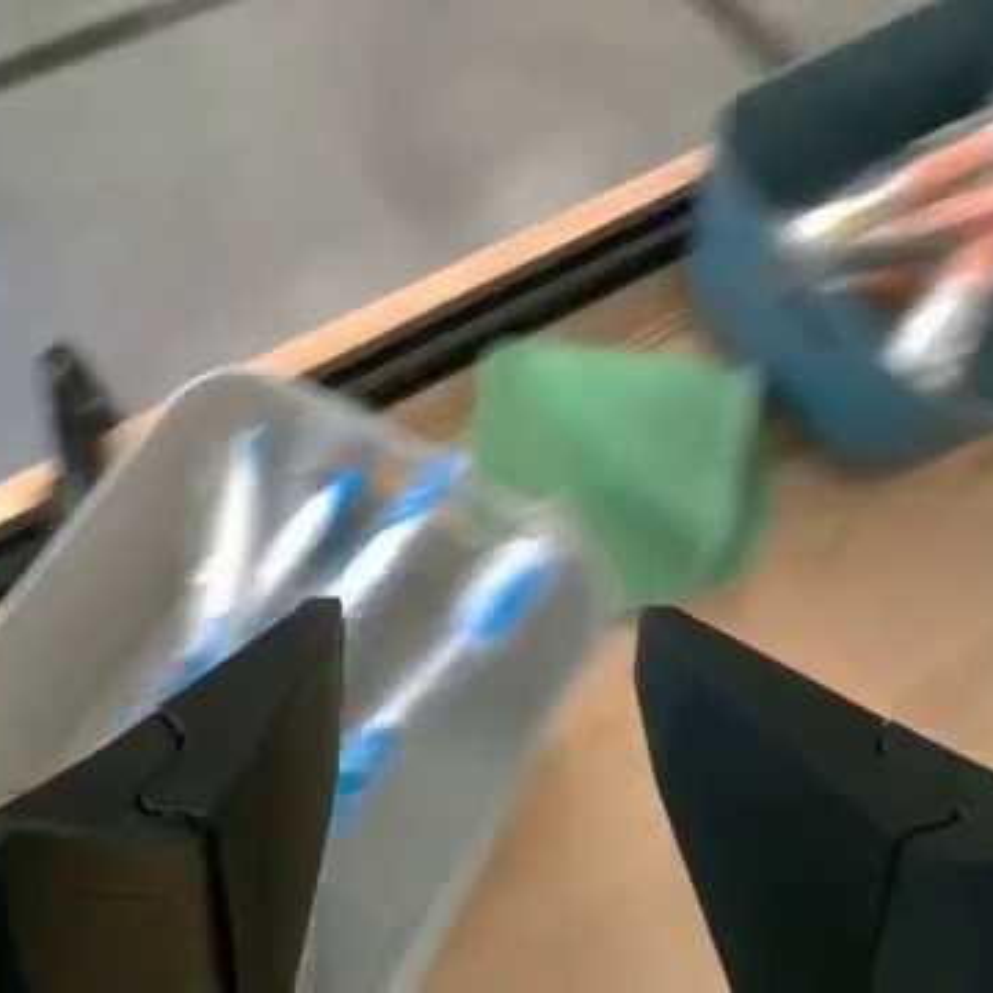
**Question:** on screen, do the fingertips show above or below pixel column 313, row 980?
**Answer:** above

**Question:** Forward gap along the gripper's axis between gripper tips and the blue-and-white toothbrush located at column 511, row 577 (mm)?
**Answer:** approx. 116 millimetres

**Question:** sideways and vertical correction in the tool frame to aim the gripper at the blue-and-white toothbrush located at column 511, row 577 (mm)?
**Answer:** right by 16 millimetres, then down by 42 millimetres

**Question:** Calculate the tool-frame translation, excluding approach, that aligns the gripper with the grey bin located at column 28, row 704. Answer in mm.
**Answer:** left by 114 millimetres, then down by 78 millimetres

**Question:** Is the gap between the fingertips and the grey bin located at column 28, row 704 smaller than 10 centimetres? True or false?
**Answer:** false

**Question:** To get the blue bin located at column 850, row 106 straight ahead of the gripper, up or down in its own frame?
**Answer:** up

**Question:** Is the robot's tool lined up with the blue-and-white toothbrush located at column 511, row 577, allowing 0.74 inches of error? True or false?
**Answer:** false

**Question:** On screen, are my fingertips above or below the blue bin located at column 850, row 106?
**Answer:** below

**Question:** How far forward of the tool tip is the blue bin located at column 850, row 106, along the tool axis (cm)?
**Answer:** approx. 27.2 centimetres

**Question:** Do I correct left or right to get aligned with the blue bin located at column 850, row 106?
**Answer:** right

